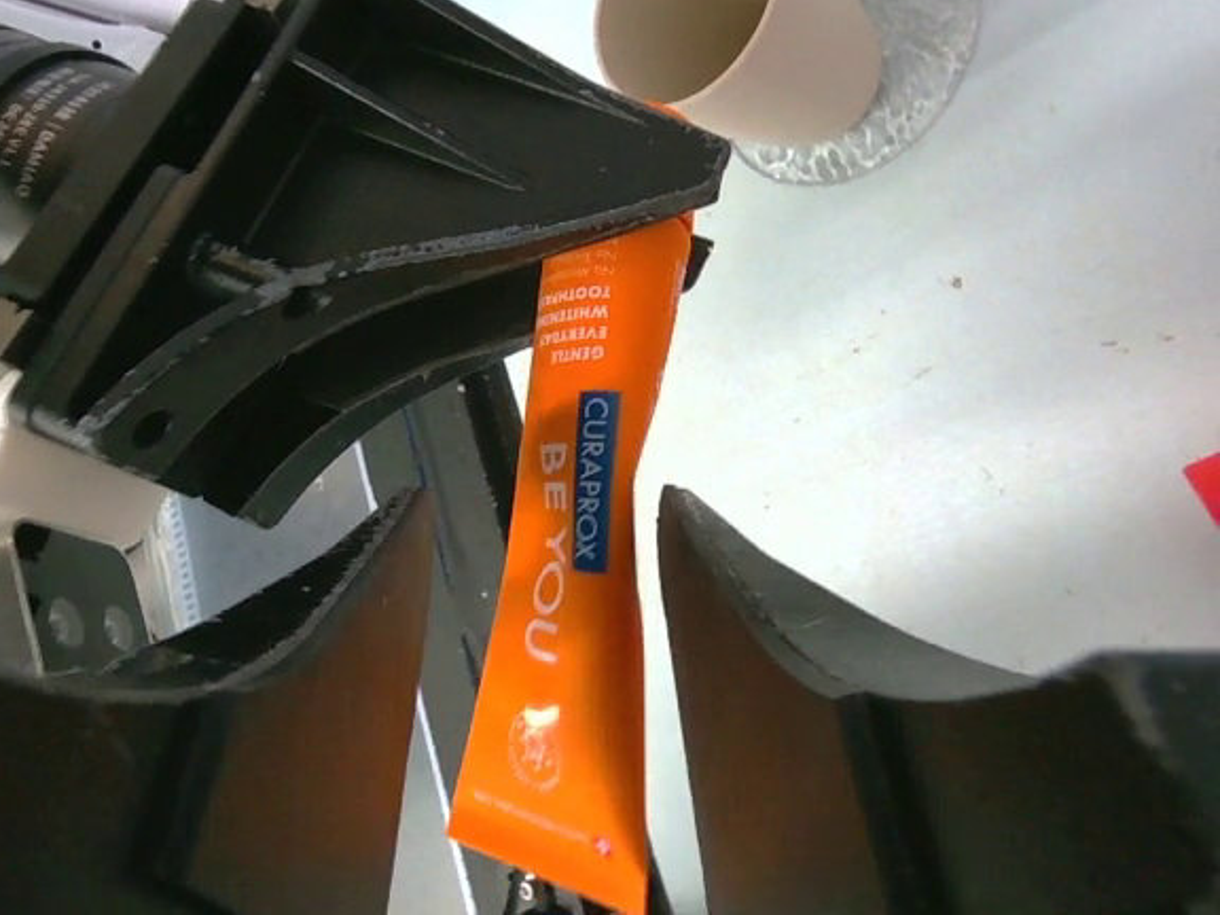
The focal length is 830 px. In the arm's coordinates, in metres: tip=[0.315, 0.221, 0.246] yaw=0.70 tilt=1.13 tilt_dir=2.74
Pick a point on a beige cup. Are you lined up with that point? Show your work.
Beige cup: at (727, 20)
Spot straight below the gripper: (552, 504)
Gap right in the picture: about -0.071 m (measured in the arm's xy plane; from this camera angle, the point appears right of the landing spot)
Gap up in the picture: about 0.188 m
Picture right, in the arm's axes = (cos(yaw), sin(yaw)) = (cos(0.70), sin(0.70)) = (0.765, 0.644)
Picture up, in the arm's axes = (-sin(yaw), cos(yaw)) = (-0.644, 0.765)
Move = gap right * picture right + gap up * picture up = -0.071 * (0.765, 0.644) + 0.188 * (-0.644, 0.765) = (-0.175, 0.098) m
Goal = tip + move = (0.315, 0.221) + (-0.175, 0.098) = (0.140, 0.319) m
Length of the move = sqrt((-0.175)^2 + 0.098^2) = 0.201 m
Lined up (within 0.02 m)? 0.201 >= 0.02, so no
